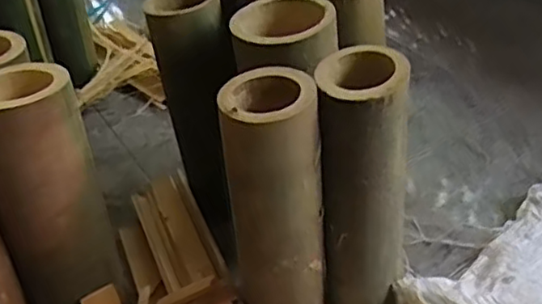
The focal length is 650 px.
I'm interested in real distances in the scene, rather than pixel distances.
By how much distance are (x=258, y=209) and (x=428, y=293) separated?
0.207 m

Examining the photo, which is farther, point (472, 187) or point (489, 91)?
point (489, 91)

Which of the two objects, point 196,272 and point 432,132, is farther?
point 432,132

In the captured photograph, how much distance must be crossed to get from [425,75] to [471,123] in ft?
0.419

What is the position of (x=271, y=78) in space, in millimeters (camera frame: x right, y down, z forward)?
(0, -61, 536)

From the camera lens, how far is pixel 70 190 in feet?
1.882

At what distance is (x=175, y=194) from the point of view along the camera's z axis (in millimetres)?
818

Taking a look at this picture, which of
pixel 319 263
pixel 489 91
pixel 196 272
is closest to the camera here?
pixel 319 263

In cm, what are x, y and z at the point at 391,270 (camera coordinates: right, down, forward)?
(12.0, 11.7, 63.6)

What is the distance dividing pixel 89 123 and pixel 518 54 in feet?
2.248

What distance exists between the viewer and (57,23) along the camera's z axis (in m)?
0.965

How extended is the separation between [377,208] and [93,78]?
61.4 centimetres

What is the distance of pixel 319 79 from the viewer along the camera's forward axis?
0.536 m

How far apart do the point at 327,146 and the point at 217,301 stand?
214mm

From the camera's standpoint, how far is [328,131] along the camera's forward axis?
53.2 centimetres

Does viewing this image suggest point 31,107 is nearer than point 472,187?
Yes

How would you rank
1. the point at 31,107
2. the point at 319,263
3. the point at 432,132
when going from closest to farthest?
the point at 31,107 → the point at 319,263 → the point at 432,132

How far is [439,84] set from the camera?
99.9cm

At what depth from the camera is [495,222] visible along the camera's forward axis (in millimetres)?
754

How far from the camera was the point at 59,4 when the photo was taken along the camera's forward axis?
955mm

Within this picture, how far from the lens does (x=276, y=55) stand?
1.950 ft

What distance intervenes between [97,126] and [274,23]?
1.455ft

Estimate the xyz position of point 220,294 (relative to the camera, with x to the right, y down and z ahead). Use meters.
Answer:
(-0.051, 0.145, 0.654)
